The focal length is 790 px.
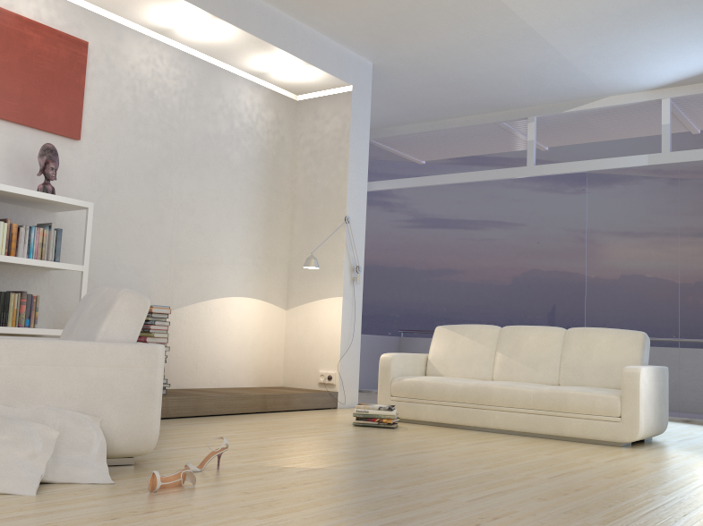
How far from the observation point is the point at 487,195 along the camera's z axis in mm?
14636

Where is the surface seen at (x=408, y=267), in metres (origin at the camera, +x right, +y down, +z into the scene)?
(1.03, 0.09, 14.37)

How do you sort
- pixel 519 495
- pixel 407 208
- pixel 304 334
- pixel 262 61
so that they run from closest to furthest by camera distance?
pixel 519 495 < pixel 262 61 < pixel 304 334 < pixel 407 208

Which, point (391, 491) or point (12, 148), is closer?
point (391, 491)

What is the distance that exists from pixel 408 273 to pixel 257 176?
6854 mm

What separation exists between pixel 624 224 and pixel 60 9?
20.4 feet

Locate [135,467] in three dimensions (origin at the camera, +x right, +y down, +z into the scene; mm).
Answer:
(-1013, 960, 3703)

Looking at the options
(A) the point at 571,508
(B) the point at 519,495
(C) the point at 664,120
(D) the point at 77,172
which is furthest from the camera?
(C) the point at 664,120

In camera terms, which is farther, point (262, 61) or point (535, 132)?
point (535, 132)

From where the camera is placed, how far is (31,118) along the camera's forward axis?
577cm

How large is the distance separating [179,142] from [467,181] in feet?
14.0

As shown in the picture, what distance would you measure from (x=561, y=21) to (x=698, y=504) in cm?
486

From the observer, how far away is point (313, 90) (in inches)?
325

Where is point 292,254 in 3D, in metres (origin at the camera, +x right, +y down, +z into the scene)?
(-0.62, -0.09, 8.23)

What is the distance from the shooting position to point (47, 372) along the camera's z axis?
3.44 m

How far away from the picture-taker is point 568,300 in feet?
47.8

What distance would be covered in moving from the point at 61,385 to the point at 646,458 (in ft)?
11.8

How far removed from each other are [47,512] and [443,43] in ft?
20.3

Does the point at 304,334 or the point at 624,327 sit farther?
the point at 624,327

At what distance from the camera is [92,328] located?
3795 millimetres

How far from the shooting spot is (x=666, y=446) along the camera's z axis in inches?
229

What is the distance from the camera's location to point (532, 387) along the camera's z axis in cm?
607

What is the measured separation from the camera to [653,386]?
5.85 m
